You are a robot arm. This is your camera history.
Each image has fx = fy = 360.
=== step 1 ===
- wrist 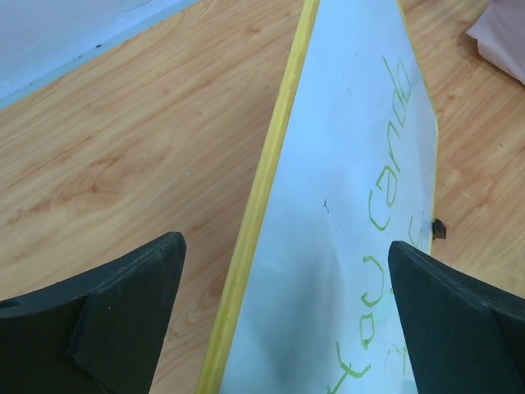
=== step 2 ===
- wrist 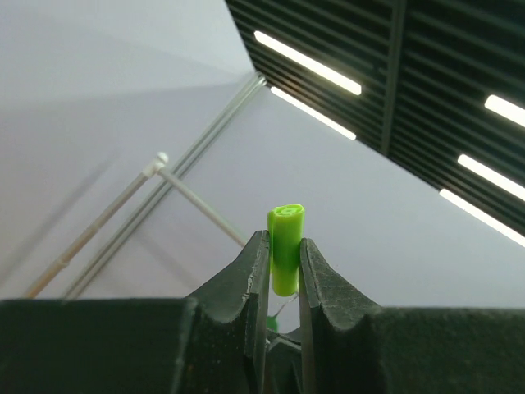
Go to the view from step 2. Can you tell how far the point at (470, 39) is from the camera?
189.5 cm
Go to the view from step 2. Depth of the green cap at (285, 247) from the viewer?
14.4 cm
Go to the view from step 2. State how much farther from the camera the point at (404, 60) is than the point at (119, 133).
165.8 cm
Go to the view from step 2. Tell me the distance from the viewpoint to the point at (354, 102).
330.4 cm
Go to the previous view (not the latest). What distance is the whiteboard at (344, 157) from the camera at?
18.8 cm
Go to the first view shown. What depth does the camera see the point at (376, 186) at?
22.6 cm
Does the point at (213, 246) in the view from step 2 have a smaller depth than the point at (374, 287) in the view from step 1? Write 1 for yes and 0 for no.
0
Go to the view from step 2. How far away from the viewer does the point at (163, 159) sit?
79.5 cm
